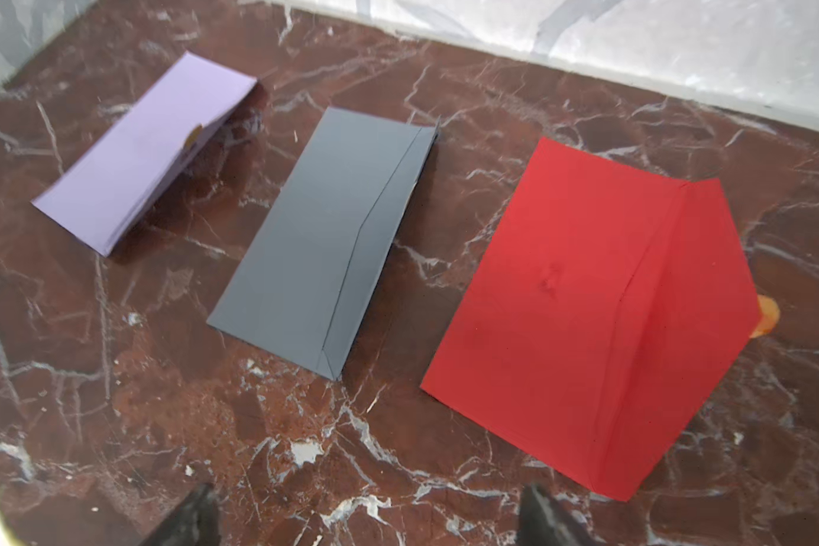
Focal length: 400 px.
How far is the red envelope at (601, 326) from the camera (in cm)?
28.5
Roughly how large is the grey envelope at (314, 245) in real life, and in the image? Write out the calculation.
Actual size ≈ 21.8 cm
Edges: (272, 352), (366, 115)
Apparent size = √((366 - 272)² + (352 - 115)²) = 255 px
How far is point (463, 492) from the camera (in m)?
0.235
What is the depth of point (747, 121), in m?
0.315
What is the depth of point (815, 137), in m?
0.301
